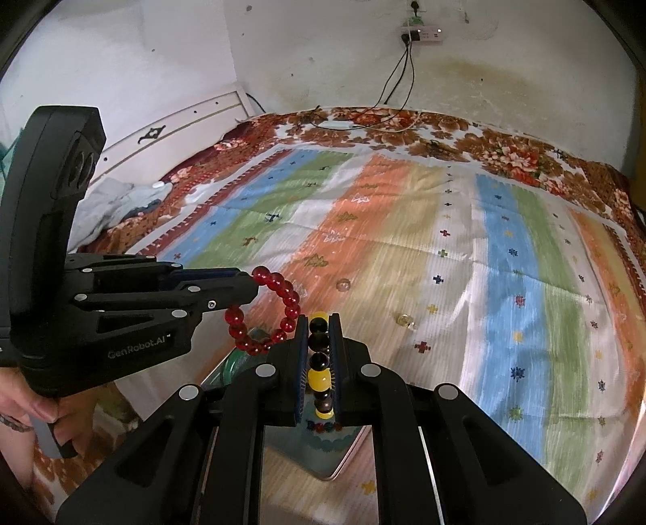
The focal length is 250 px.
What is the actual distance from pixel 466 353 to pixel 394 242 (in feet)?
0.71

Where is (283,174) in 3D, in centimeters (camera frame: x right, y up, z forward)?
(-10.9, 25.1, 65.6)

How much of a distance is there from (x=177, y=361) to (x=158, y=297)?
235mm

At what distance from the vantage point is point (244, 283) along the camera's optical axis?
0.487ft

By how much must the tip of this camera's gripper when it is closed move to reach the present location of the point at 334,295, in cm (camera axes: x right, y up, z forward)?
(1.5, -0.6, 20.8)

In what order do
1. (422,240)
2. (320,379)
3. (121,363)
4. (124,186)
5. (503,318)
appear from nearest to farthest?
(121,363) < (320,379) < (503,318) < (422,240) < (124,186)

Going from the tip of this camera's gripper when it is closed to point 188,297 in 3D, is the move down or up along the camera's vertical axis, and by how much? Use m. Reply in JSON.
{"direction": "up", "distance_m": 0.021}

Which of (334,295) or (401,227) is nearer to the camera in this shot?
(334,295)

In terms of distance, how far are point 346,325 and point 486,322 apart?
0.621ft

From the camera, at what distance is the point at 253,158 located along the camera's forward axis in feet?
2.57

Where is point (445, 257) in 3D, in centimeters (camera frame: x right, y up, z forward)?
(19.6, 1.1, 36.1)

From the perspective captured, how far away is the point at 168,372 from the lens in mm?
253

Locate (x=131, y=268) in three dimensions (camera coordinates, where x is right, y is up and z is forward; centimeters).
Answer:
(-11.3, -0.2, 11.5)

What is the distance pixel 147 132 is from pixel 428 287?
110.8cm

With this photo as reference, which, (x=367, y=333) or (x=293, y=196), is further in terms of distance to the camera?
(x=293, y=196)

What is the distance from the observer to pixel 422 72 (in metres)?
0.71

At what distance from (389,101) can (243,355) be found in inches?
42.97

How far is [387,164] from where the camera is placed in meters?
0.64

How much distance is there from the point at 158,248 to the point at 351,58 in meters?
1.03

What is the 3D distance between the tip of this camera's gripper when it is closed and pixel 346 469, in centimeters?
15.6

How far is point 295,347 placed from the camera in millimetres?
92

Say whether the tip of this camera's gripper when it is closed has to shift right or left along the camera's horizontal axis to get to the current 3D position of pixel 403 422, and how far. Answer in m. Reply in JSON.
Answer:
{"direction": "right", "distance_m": 0.019}

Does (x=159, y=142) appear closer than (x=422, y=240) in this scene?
No

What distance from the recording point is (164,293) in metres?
0.10

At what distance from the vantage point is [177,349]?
8.9 cm

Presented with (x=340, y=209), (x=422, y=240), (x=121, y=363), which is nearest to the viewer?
(x=121, y=363)

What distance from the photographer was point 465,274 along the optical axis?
32.9 centimetres
